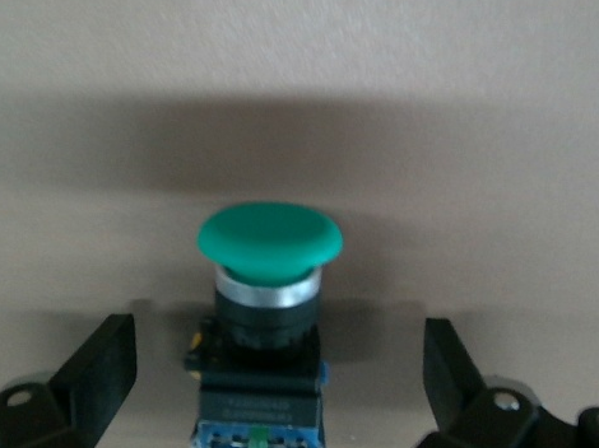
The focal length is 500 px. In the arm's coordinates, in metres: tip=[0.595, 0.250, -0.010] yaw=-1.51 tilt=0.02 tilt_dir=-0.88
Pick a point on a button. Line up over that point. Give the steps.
Button: at (269, 239)
Where the gripper would land: (284, 330)
Error right in the picture ≈ -0.003 m
Error up in the picture ≈ 0.039 m
Picture right, in the arm's axes = (cos(yaw), sin(yaw)) = (cos(-1.51), sin(-1.51)) = (0.061, -0.998)
Picture up, in the arm's axes = (-sin(yaw), cos(yaw)) = (0.998, 0.061)
Move = error right * picture right + error up * picture up = -0.003 * (0.061, -0.998) + 0.039 * (0.998, 0.061) = (0.039, 0.005) m
Goal = tip + move = (0.595, 0.250) + (0.039, 0.005) = (0.634, 0.255) m
Distance to move = sqrt(0.039^2 + 0.005^2) = 0.039 m
Lined up before the move (within 0.02 m)? 0.039 >= 0.02, so no
